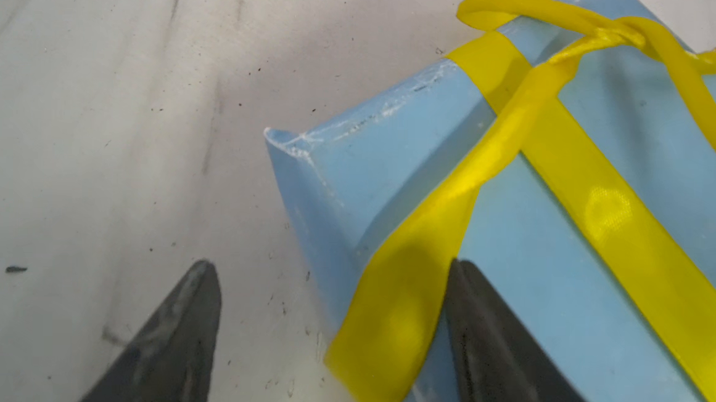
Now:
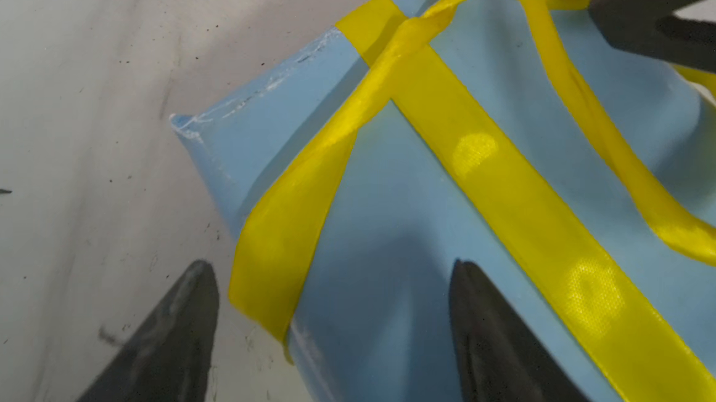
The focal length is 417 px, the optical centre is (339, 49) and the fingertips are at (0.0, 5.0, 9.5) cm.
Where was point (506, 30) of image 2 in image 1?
[626, 87]
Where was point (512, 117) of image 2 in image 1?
[643, 180]
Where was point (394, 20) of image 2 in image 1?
[518, 61]
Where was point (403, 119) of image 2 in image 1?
[530, 170]
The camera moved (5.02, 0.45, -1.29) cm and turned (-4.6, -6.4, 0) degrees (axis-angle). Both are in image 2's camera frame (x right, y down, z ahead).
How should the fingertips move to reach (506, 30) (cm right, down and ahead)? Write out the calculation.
Same point in image 1: (626, 87)
Lens distortion: small
Corrected for the turn = (626, 87) rotated by (4.6, 6.4, 0) degrees = (699, 55)
Disparity in x = 699 - 506 = 193 px
Pixels from centre = 699 - 339 = 360 px
Depth = (focal length * move right - pixels from centre * move ahead) / disparity = (417 * 5.02 - 360 * (-1.29)) / 193 = (2093.34 - (-464.4)) / 193 = 2557.74 / 193 = 13.3 cm
Right of the camera = (x - centre x) * depth / focal length = (506 - 339) * 13.3 / 417 = 5.3 cm
Down from the camera = (y - centre y) * depth / focal length = (30 - 49) * 13.3 / 417 = -0.6 cm
From the fingertips = (right, down, depth) - fingertips = (5.3, -0.6, 13.3) - (0.0, 5.0, 9.5) = (5.3, -5.6, 3.8) cm
Is that point where the fingertips would close? no
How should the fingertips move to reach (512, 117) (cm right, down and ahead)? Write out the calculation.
Same point in image 1: (643, 180)
Lens distortion: small
Corrected for the turn = (643, 180) rotated by (4.6, 6.4, 0) degrees = (713, 154)
Disparity in x = 713 - 512 = 201 px
Pixels from centre = 713 - 339 = 374 px
Depth = (focal length * move right - pixels from centre * move ahead) / disparity = (417 * 5.02 - 374 * (-1.29)) / 201 = (2093.34 - (-482.46)) / 201 = 2575.8 / 201 = 12.8 cm
Right of the camera = (x - centre x) * depth / focal length = (512 - 339) * 12.8 / 417 = 5.3 cm
Down from the camera = (y - centre y) * depth / focal length = (117 - 49) * 12.8 / 417 = 2.1 cm
From the fingertips = (right, down, depth) - fingertips = (5.3, 2.1, 12.8) - (0.0, 5.0, 9.5) = (5.3, -2.9, 3.3) cm
Is that point where the fingertips would close? no
